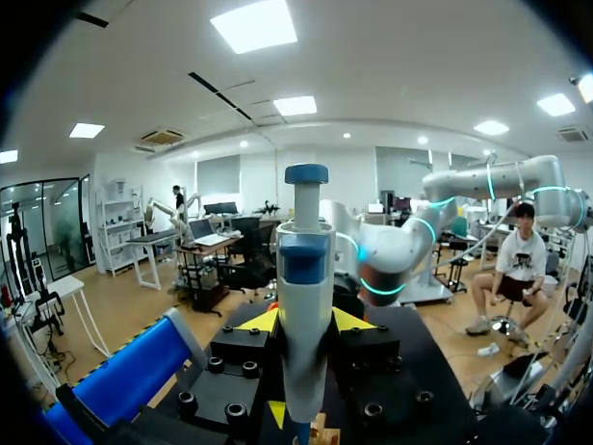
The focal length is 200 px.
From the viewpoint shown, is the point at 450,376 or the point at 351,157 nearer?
the point at 450,376

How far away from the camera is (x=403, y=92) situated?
2.107 metres

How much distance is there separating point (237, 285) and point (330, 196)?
3838 millimetres

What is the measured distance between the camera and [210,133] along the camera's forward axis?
3.697 metres

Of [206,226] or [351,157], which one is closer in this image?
[206,226]

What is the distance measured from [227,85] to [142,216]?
142.49 inches

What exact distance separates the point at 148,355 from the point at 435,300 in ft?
8.501

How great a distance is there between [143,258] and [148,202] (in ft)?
8.377

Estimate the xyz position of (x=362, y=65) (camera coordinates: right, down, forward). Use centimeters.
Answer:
(68.8, -172.5, 164.7)

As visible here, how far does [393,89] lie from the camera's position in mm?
2061

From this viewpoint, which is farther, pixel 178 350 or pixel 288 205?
pixel 288 205

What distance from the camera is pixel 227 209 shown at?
216.77 inches

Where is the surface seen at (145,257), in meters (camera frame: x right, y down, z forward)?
(-3.526, 0.761, 3.778)

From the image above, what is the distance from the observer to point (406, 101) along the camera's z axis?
7.687 feet

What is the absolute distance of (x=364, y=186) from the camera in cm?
498.2

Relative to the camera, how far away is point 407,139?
3938mm

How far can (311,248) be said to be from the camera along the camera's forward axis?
7.6 cm
